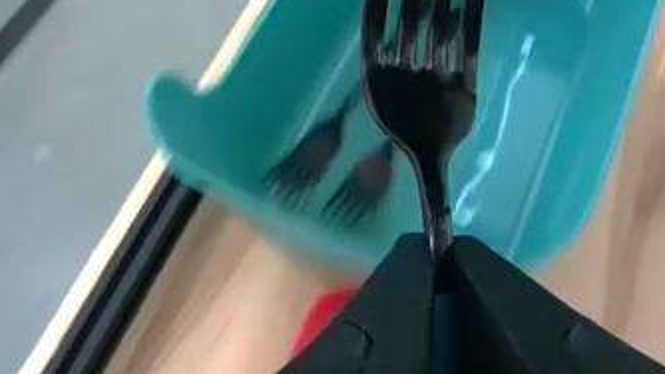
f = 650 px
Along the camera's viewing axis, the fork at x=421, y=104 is 11.1 cm out.
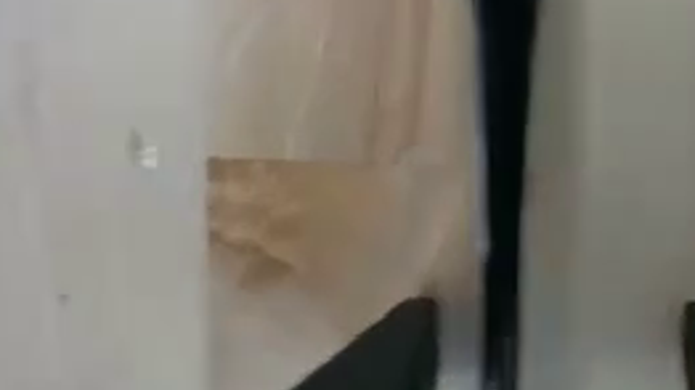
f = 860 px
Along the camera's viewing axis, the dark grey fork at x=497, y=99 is 9.3 cm out.
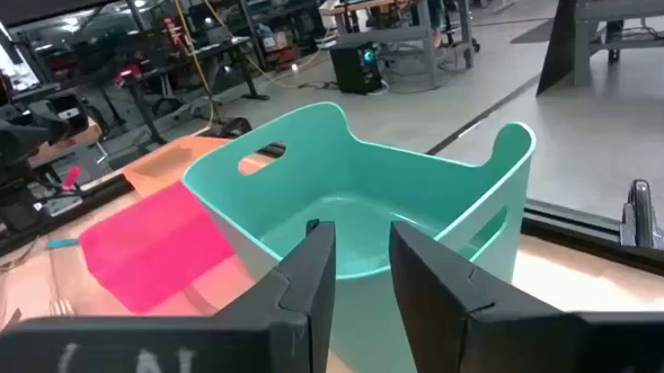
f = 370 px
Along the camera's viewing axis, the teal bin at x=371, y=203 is 40.4 cm out.
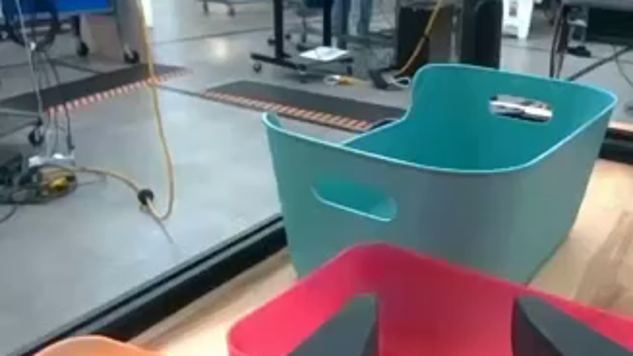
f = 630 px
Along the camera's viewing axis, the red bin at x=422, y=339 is 35.7 cm out.
